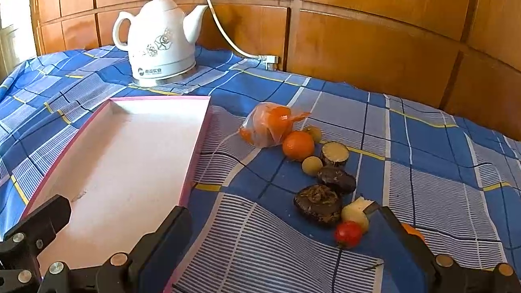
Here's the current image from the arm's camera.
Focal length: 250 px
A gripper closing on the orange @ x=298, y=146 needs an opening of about 38 mm.
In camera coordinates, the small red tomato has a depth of 206 mm.
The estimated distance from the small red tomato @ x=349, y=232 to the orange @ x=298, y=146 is 122 mm.
